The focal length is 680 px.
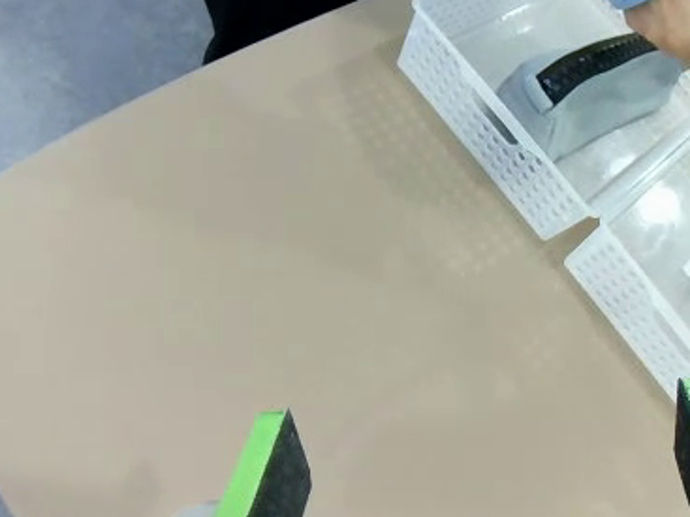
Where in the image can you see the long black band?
[595,61]

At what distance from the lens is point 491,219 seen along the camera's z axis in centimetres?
52.1

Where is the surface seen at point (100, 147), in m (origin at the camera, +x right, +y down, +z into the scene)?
(-0.174, -0.076, 0.459)

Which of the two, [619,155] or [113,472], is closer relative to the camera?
[113,472]

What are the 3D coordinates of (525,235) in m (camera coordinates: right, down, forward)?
(0.142, -0.017, 0.524)

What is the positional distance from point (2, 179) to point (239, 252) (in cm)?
17.6

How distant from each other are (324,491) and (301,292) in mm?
133

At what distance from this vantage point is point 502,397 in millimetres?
468

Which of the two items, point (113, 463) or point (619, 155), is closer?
point (113, 463)

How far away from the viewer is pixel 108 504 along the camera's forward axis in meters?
0.38

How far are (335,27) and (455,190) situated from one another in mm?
173

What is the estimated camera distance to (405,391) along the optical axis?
0.45 meters

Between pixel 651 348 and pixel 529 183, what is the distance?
6.35 inches

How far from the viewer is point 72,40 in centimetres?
150.3

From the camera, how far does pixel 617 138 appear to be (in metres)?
0.59

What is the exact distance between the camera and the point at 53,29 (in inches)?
59.01

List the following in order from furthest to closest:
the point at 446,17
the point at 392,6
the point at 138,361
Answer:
the point at 392,6, the point at 446,17, the point at 138,361

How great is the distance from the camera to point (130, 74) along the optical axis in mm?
1510
